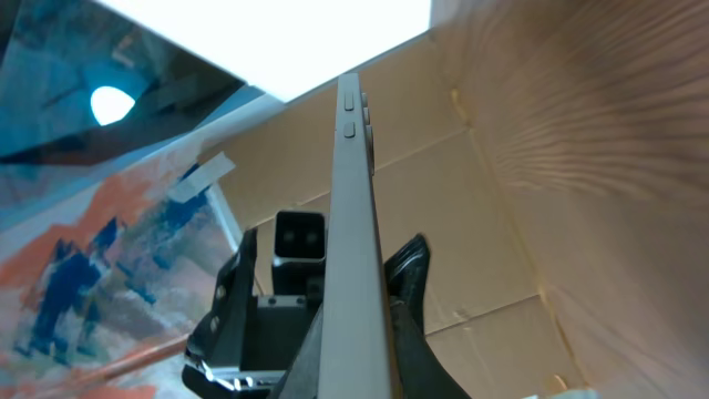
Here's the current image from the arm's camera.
distant one of point [277, 108], point [365, 259]	point [277, 108]
point [17, 102] distance from lens	0.53m
nearer item, point [321, 81] vs point [661, 78]	point [661, 78]
direct distance point [102, 144]–point [17, 102]	0.21m
